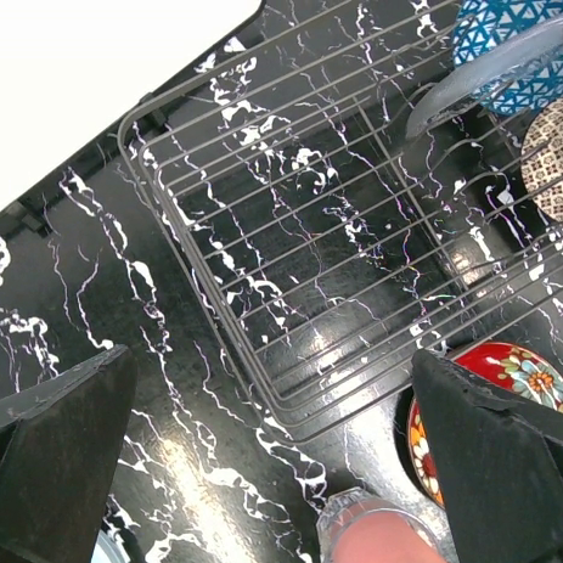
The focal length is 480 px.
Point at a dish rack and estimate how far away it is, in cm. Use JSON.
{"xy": [342, 248], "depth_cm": 43.6}
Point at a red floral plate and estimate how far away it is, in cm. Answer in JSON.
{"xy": [512, 367], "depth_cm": 42.2}
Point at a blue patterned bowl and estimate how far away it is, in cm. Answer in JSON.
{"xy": [490, 23], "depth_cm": 40.1}
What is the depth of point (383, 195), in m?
0.446
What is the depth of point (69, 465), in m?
0.100
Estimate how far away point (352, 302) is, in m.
0.430
